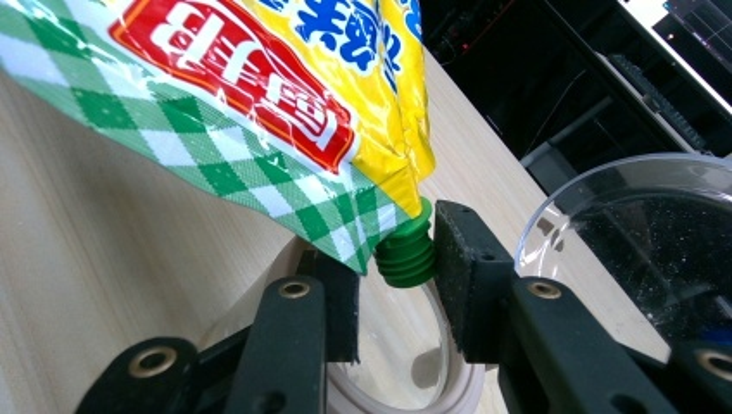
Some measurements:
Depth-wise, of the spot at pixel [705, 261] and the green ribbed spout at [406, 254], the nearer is the green ribbed spout at [406, 254].
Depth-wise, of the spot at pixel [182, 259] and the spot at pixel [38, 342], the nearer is the spot at pixel [38, 342].
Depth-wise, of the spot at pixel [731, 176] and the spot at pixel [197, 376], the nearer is the spot at pixel [197, 376].
